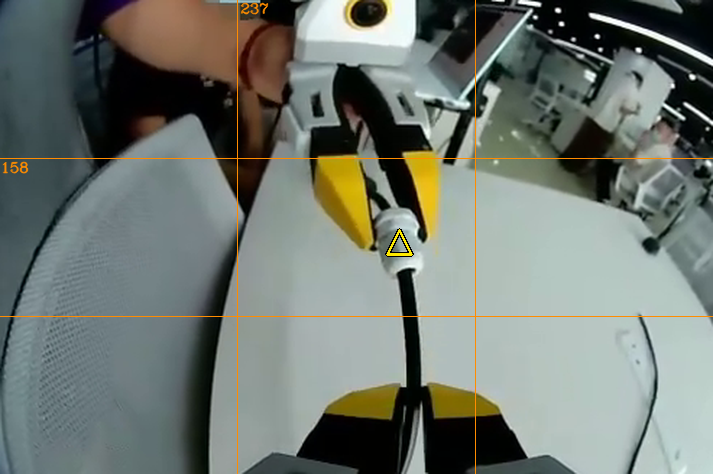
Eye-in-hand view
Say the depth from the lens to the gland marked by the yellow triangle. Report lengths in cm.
12.1

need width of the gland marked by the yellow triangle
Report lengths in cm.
1.8

